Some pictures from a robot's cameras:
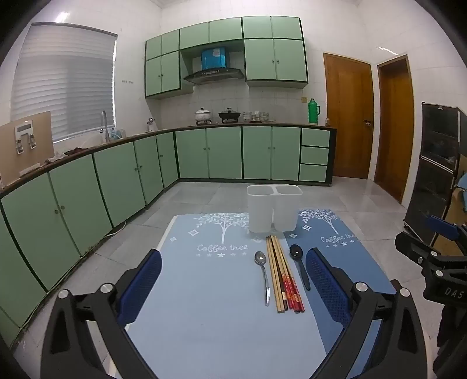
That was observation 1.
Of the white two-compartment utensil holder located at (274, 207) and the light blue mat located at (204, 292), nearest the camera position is the light blue mat.
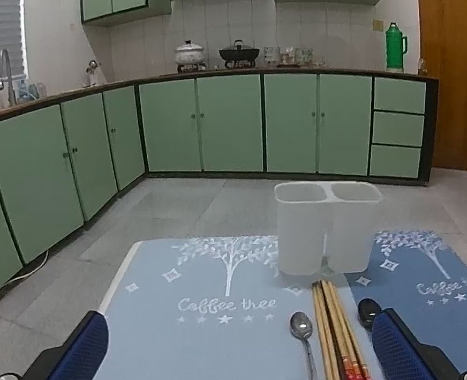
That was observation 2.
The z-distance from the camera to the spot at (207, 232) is 1.68 metres.
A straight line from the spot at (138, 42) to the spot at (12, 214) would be 2.06 metres long.
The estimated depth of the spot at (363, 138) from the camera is 2.08 metres.
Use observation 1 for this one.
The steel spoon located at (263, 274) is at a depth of 0.37 metres.
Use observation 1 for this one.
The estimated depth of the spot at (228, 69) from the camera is 1.85 metres.
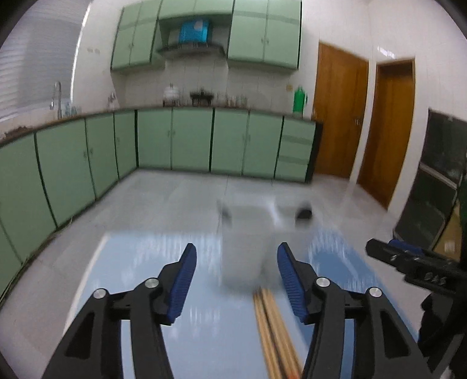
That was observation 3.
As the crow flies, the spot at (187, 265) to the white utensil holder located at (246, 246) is 0.16 metres.
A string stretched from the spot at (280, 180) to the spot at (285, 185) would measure 0.09 metres.
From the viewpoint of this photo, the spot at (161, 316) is 0.06 metres away.
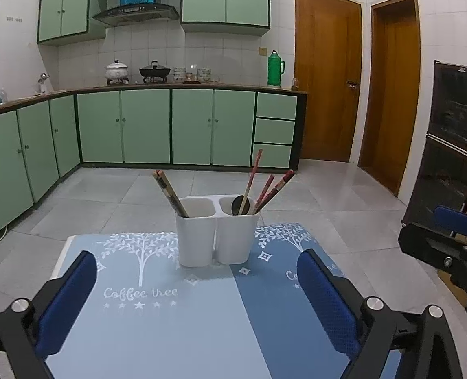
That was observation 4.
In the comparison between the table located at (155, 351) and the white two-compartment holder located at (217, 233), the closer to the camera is the table.
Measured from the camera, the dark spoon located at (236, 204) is 0.49 metres away.
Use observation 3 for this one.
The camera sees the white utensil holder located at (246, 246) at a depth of 0.25 metres.
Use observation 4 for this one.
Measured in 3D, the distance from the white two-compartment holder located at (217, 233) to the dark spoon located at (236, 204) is 0.08 metres.
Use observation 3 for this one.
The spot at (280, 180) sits 2.14 metres from the camera.
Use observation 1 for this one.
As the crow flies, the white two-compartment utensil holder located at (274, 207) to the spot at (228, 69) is 2.17 metres.
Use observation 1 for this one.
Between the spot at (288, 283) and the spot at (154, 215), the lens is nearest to the spot at (288, 283).
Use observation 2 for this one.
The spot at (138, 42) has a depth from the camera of 2.71 metres.
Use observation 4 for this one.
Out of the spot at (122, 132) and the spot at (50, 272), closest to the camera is the spot at (50, 272).
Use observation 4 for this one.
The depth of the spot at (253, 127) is 2.16 metres.
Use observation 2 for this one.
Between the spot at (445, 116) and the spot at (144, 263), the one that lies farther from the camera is the spot at (445, 116).
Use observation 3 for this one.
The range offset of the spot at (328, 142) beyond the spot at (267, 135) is 0.50 metres.
